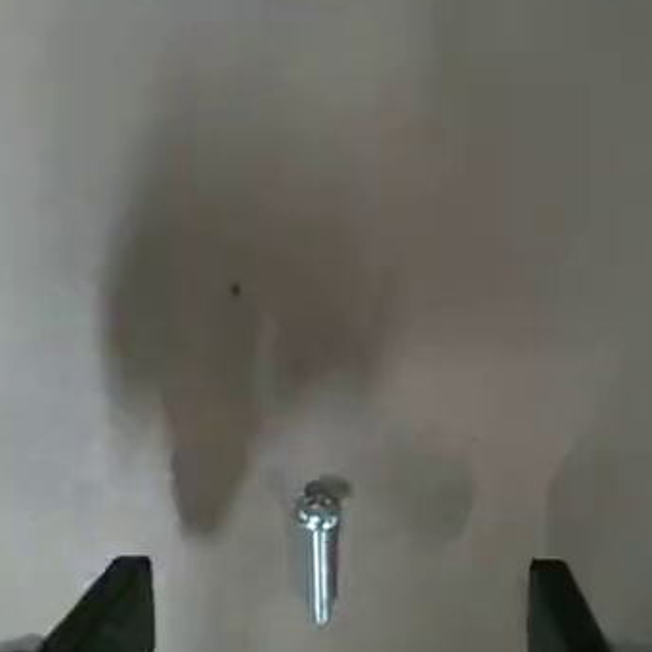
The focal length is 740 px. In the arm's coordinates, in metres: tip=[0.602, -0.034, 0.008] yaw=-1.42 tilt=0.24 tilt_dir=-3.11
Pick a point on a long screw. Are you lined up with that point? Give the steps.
Long screw: pixel (320, 547)
Going straight down, the gripper lands at: (348, 550)
Offset right in the image ~ -0.005 m
Offset up in the image ~ 0.004 m
Image right, in the arm's axes = (cos(yaw), sin(yaw)) = (cos(-1.42), sin(-1.42)) = (0.150, -0.989)
Image up, in the arm's axes = (-sin(yaw), cos(yaw)) = (0.989, 0.150)
Move = offset right * image right + offset up * image up = -0.005 * (0.150, -0.989) + 0.004 * (0.989, 0.150) = (0.003, 0.006) m
Target = tip + move = (0.602, -0.034) + (0.003, 0.006) = (0.605, -0.028) m
Length of the move = sqrt(0.003**2 + 0.006**2) = 0.007 m
Lined up (within 0.02 m)? 0.007 < 0.02, so yes
